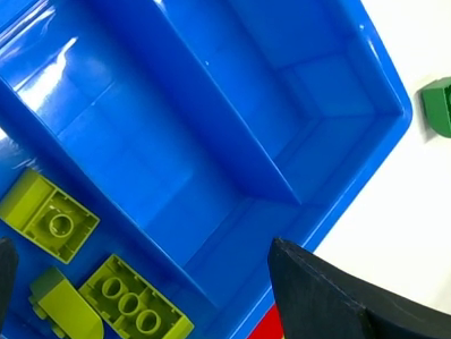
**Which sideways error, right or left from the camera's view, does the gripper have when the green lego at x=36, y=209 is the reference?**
Right

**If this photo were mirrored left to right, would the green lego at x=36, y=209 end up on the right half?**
Yes

